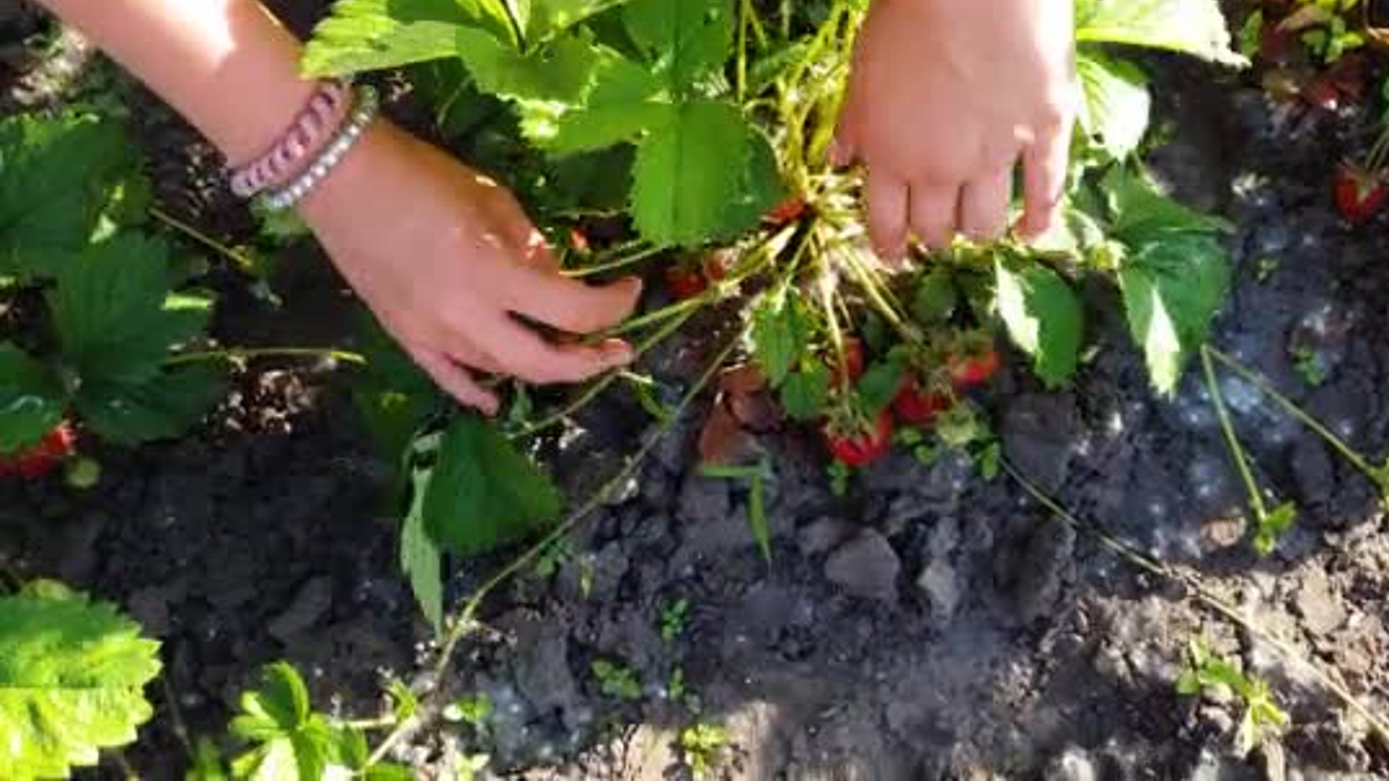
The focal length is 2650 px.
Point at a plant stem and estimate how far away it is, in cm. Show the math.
Pixel: (544, 541)
Edges: (373, 759), (746, 329)
Size in the image = √((746 - 373)² + (759 - 329)²) = 569 px
Actual size ≈ 22.6 cm
Distance from the camera = focal length × actual size / size in the image = 2650 × 22.6 / 569 = 105.3 cm
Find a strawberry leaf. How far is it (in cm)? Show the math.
Pixel: (1165, 272)
Edges: (1141, 174), (1178, 386)
Size in the image = √((1178 - 1141)² + (386 - 174)²) = 215 px
Actual size ≈ 8.4 cm
Distance from the camera = focal length × actual size / size in the image = 2650 × 8.4 / 215 = 103.5 cm
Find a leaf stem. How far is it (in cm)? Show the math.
Pixel: (259, 353)
Edges: (164, 360), (360, 355)
Size in the image = √((360 - 164)² + (360 - 355)²) = 196 px
Actual size ≈ 8.1 cm
Distance from the camera = focal length × actual size / size in the image = 2650 × 8.1 / 196 = 109.5 cm
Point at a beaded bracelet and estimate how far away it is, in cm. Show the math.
Pixel: (327, 153)
Edges: (275, 210), (378, 96)
Size in the image = √((378 - 275)² + (210 - 96)²) = 154 px
Actual size ≈ 5.3 cm
Distance from the camera = focal length × actual size / size in the image = 2650 × 5.3 / 154 = 91.2 cm
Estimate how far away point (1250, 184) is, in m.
1.163
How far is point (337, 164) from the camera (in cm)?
91.1
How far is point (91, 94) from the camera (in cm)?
115.6
